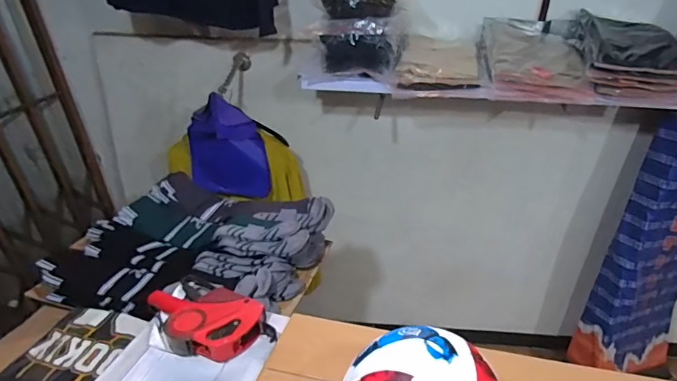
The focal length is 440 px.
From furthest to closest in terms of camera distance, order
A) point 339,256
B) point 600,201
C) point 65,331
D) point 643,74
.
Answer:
point 339,256 → point 600,201 → point 643,74 → point 65,331

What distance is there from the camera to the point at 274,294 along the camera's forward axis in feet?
3.377

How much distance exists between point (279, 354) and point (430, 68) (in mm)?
941

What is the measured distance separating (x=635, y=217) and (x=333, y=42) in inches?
44.11

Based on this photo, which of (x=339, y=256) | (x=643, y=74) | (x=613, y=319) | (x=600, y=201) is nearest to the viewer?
(x=643, y=74)

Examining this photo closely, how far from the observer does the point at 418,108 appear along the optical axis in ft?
5.290

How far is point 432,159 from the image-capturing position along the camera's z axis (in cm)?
170.7

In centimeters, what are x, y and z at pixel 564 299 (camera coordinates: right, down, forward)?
(96.9, 46.7, 173.6)

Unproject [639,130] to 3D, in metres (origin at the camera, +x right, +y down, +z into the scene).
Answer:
(1.108, -0.223, 1.481)

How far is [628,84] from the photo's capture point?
1.155m

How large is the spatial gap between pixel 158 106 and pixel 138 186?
0.411 meters

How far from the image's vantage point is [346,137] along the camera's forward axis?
1.743 m

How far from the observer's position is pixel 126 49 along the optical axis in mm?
1809

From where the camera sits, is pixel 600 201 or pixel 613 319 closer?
pixel 613 319

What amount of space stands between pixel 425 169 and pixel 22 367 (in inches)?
51.91

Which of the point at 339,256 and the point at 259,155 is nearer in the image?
the point at 259,155

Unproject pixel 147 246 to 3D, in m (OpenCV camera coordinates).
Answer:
(-0.466, 0.143, 1.174)

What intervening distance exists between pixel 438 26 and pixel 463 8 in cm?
10.7

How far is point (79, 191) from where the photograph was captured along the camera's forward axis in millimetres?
2106

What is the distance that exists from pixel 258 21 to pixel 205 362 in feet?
3.100

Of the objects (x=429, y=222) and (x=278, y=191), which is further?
(x=429, y=222)

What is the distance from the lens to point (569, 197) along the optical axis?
1606mm

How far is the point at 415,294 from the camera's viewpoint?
1.897 metres
